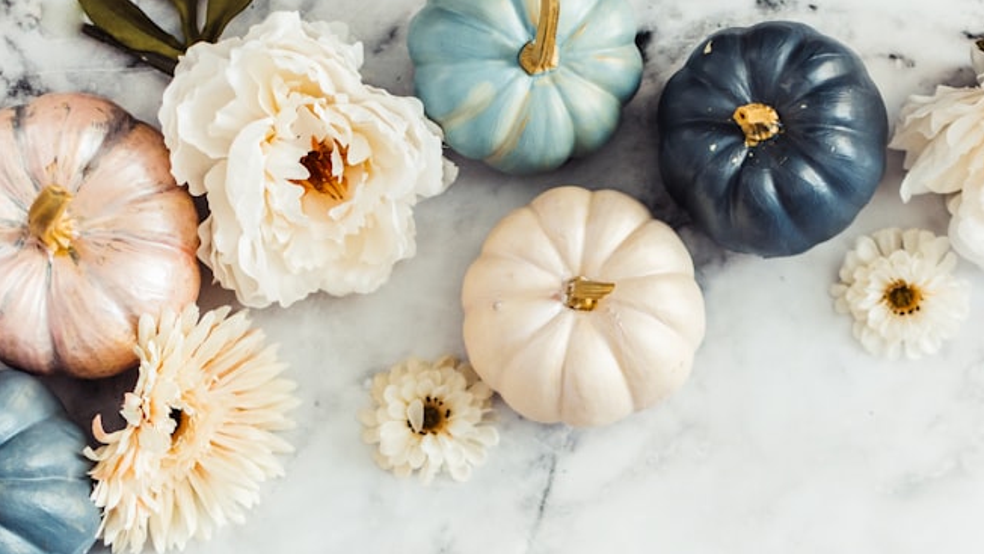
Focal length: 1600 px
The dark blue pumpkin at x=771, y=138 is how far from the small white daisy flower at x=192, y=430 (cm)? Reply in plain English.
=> Between the small white daisy flower at x=192, y=430 and the dark blue pumpkin at x=771, y=138, the distance is 23.1 cm.
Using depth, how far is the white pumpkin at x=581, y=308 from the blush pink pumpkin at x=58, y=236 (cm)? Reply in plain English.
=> A string stretched from the white pumpkin at x=581, y=308 to the blush pink pumpkin at x=58, y=236 would measure 18.5 cm.
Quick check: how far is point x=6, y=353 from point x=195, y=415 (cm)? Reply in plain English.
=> The real-world distance between point x=6, y=353 and point x=195, y=415 is approximately 7.8 cm.
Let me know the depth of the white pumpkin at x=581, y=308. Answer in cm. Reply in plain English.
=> As far as I can tell, the white pumpkin at x=581, y=308 is 57.3 cm from the camera.
